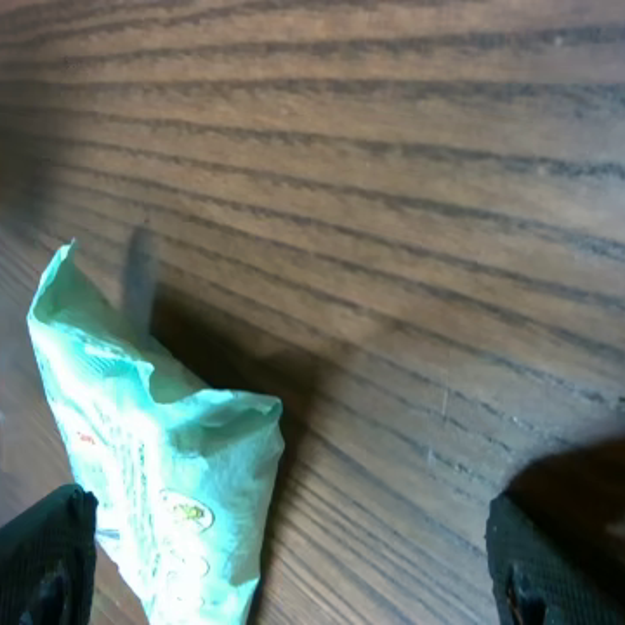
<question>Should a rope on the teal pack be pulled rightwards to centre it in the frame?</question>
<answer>yes</answer>
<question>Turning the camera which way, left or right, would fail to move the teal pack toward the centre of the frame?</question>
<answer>right</answer>
